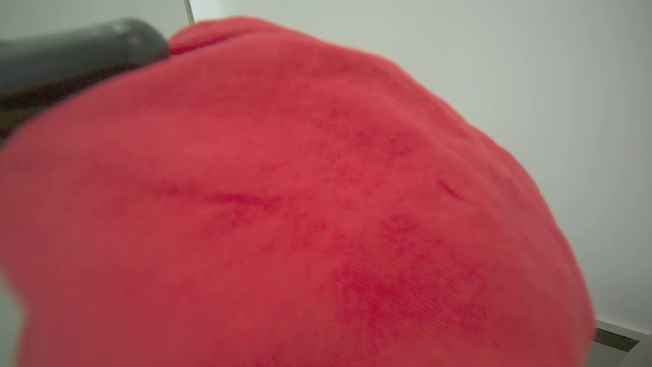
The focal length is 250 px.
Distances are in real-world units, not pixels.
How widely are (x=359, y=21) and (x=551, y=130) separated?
0.45m

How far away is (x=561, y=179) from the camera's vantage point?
1.504 ft

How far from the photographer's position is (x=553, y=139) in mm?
440

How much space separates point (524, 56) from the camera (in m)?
0.41

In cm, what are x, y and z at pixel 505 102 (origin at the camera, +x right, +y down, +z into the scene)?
(34.6, -19.2, 46.1)

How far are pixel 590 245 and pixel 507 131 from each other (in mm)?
289

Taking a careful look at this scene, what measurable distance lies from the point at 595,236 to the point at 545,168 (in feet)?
0.56

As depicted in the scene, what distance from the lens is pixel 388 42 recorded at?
0.54 m

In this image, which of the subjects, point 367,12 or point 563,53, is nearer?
point 563,53

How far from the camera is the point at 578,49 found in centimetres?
36.9

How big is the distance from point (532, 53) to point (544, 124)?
127 mm

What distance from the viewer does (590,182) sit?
1.418 ft

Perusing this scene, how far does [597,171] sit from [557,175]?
58 mm

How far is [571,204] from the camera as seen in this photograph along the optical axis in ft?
1.53

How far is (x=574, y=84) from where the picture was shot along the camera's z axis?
39.1 centimetres

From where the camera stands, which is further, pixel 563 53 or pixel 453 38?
pixel 453 38

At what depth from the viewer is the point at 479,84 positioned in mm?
475

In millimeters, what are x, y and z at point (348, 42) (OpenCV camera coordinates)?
(58, -388, 590)

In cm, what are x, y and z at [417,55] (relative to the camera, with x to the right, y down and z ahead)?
(19.8, -31.2, 51.6)

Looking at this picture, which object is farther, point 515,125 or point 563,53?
point 515,125

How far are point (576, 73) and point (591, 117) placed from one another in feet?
0.26
